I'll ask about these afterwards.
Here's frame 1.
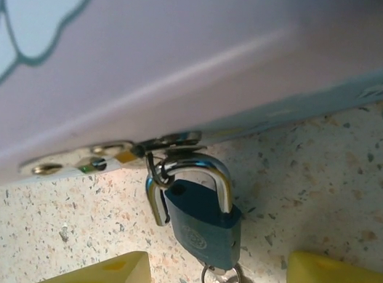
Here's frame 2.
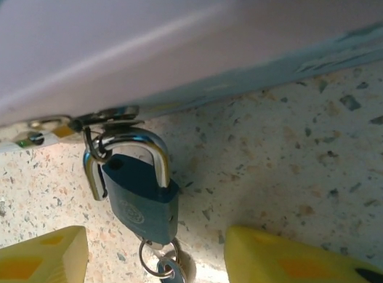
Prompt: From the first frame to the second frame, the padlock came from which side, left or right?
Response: Right.

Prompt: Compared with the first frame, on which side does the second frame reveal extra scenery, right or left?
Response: Right.

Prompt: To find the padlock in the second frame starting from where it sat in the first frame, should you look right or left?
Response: Left.

